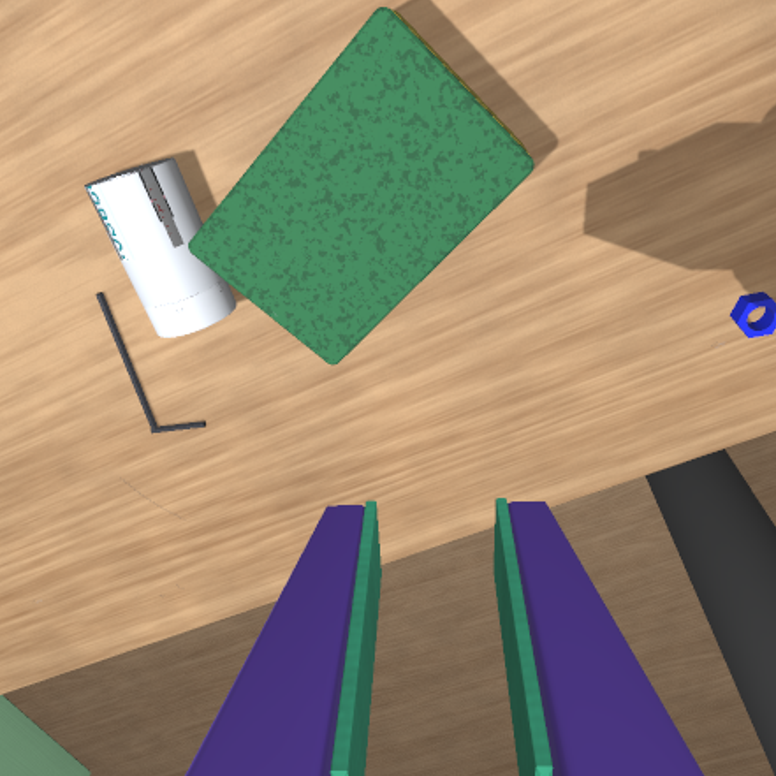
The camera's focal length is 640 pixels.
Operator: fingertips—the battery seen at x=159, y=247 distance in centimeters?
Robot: 18.1 centimeters
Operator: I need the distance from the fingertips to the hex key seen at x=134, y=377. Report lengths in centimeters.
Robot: 23.8 centimeters
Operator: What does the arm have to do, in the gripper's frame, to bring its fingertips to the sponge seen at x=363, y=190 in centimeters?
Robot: 2.3 centimeters to the left / 1.9 centimeters up / 14.4 centimeters forward
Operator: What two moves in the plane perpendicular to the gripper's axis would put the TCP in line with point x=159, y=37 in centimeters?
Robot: 9.7 centimeters to the left / 6.5 centimeters up
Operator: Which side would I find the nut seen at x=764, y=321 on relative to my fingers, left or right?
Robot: Right
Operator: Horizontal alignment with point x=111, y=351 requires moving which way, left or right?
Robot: Left
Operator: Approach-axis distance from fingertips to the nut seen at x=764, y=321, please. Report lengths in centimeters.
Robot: 17.1 centimeters
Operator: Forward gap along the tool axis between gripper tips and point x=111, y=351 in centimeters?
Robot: 18.6 centimeters
